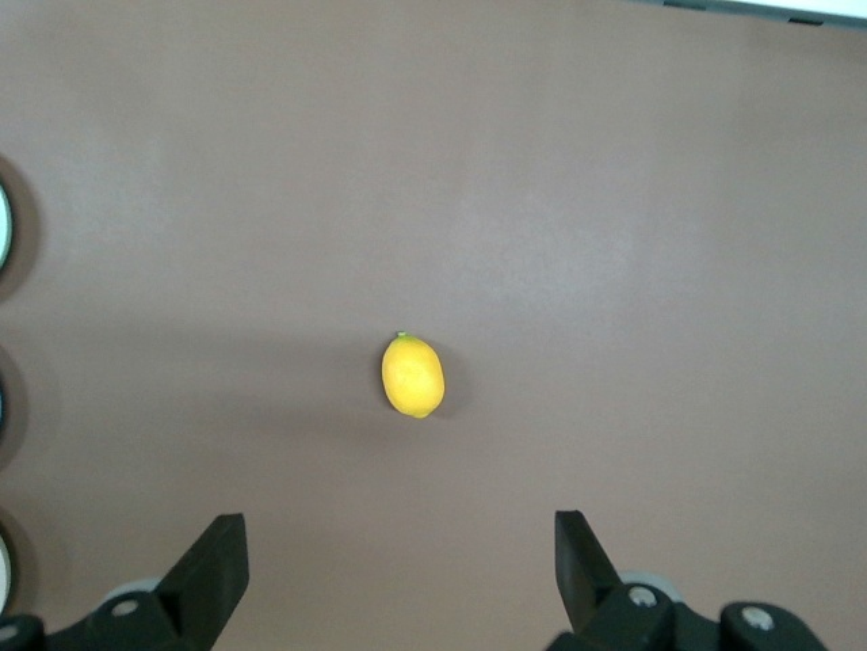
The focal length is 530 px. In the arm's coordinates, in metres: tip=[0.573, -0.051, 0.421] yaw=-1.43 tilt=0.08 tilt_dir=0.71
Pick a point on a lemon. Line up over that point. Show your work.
Lemon: at (413, 380)
Where the gripper would land: (439, 365)
Offset right in the picture ≈ -0.026 m
Offset up in the picture ≈ -0.012 m
Picture right, in the arm's axes = (cos(yaw), sin(yaw)) = (cos(-1.43), sin(-1.43)) = (0.140, -0.990)
Picture up, in the arm's axes = (-sin(yaw), cos(yaw)) = (0.990, 0.140)
Move = offset right · picture right + offset up · picture up = -0.026 · (0.140, -0.990) + (-0.012) · (0.990, 0.140) = (-0.016, 0.024) m
Target = tip + move = (0.573, -0.051) + (-0.016, 0.024) = (0.557, -0.027) m
Length of the move = √((-0.016)² + 0.024²) = 0.029 m
Lined up to begin with (within 0.02 m)? 0.029 ≥ 0.02, so no
